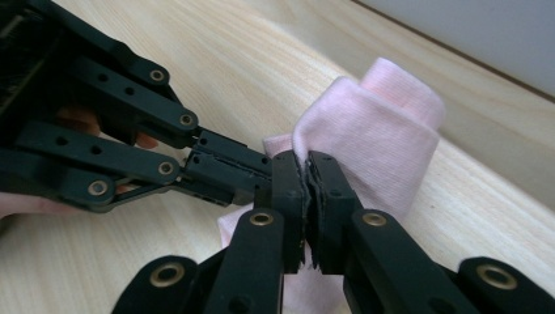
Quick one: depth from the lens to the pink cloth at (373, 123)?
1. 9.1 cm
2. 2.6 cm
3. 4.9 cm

1.

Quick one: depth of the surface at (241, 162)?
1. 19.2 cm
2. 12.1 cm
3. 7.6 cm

2.

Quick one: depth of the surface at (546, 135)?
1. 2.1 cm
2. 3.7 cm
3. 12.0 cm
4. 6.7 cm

3.

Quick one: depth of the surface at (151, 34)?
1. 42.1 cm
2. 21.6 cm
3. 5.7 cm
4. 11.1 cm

2.

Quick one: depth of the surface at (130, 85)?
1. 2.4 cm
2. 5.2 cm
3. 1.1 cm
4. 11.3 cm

4.

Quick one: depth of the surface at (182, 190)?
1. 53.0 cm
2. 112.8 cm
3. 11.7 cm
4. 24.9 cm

3.

